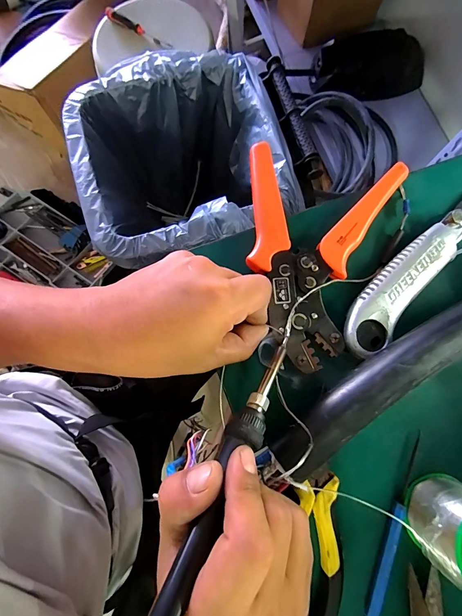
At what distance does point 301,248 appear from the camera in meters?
0.262

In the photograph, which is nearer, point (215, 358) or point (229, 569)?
point (229, 569)

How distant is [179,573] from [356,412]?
0.129 m

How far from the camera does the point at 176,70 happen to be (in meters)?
0.657

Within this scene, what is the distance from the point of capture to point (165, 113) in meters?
0.723

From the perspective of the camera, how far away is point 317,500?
0.726 feet

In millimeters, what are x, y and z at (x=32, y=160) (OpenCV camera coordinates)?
(-729, -540, 1192)

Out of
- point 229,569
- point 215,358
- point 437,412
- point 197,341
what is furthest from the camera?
point 437,412

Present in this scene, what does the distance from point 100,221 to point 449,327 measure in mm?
559

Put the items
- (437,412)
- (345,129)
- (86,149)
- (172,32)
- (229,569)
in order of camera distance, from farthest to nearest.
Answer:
(345,129) → (172,32) → (86,149) → (437,412) → (229,569)

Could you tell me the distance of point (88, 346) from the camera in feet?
0.621

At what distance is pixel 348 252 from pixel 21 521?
0.325 meters

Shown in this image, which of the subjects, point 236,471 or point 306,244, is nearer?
point 236,471

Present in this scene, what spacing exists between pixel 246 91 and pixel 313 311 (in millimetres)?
593

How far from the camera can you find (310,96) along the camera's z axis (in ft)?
3.535

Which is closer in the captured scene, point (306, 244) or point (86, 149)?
point (306, 244)

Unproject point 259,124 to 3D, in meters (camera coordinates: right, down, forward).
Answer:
(0.056, -0.361, 0.639)

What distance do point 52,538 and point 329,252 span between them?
32.3cm

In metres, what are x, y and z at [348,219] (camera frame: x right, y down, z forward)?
(0.093, -0.071, 0.258)

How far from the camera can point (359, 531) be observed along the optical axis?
0.234m

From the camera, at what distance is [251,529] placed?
14.2 centimetres

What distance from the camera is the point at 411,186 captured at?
0.944ft

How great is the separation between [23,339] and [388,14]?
4.982ft
